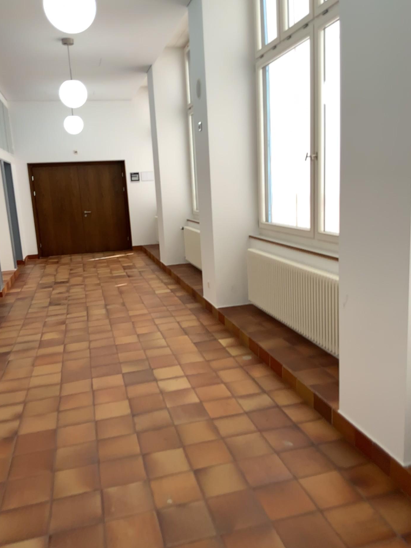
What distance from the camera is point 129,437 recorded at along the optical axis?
2898 millimetres

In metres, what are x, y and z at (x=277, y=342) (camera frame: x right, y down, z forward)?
(0.66, 0.62, 4.27)

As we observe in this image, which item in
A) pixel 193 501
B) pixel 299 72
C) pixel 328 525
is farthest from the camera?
pixel 299 72

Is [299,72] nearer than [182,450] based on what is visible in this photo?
No

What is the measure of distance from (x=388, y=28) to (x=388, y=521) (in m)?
2.23

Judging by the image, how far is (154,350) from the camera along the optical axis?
4.37m

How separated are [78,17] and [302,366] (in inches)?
118

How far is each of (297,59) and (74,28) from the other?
200 centimetres

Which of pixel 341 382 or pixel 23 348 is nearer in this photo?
pixel 341 382

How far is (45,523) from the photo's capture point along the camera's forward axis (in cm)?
221

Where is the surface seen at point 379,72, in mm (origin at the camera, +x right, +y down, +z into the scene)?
(822, -951, 2201)

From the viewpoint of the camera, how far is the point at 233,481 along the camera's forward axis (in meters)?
2.45

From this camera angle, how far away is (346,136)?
2.56m

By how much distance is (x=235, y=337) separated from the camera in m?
4.62

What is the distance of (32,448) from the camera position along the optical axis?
112 inches

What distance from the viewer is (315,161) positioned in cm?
403

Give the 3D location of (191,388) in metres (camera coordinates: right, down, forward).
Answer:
(-0.11, 0.87, 3.54)

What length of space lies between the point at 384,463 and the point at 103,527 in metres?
1.46

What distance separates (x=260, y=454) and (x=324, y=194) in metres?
2.28

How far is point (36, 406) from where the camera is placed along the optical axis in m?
3.37

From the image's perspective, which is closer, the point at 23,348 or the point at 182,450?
the point at 182,450

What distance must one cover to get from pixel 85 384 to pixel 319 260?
84.1 inches

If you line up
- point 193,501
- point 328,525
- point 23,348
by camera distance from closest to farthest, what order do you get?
point 328,525
point 193,501
point 23,348
